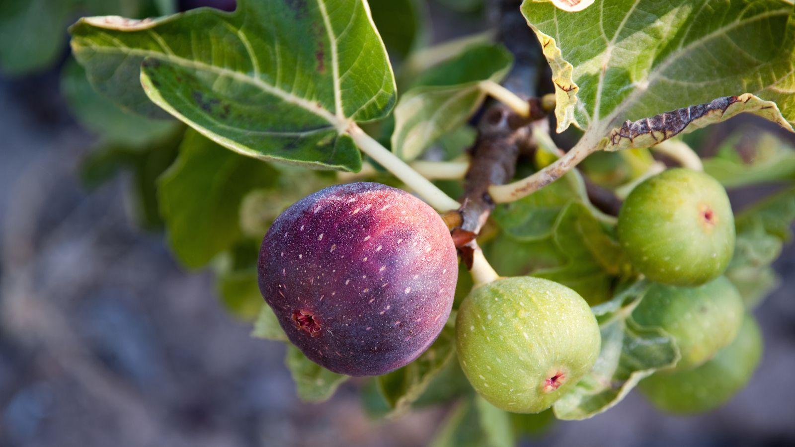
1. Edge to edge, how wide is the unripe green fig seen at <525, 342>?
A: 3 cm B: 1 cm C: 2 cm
A
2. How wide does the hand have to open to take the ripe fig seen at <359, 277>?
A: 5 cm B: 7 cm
A
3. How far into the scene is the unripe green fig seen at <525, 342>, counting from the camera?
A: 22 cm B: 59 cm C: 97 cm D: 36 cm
A
